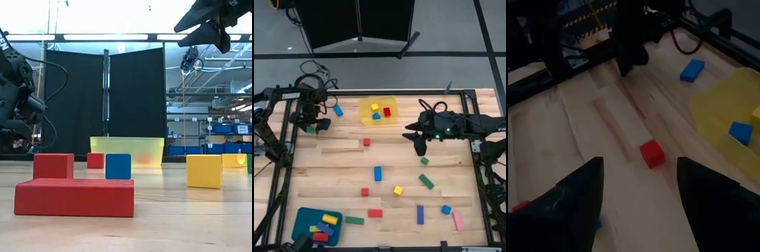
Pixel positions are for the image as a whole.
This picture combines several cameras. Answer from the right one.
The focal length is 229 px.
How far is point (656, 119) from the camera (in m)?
0.45
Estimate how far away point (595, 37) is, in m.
0.72
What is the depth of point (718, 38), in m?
0.54
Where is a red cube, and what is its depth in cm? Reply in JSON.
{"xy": [652, 152], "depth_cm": 37.0}
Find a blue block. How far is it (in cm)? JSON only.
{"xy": [692, 69], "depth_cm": 49.7}
